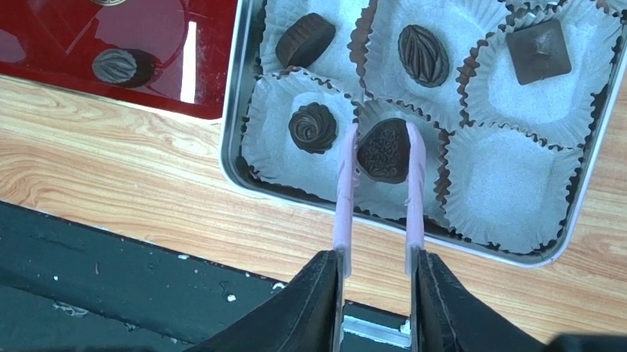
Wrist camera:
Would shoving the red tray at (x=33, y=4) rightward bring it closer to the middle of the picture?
yes
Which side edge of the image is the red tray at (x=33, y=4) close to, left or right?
left
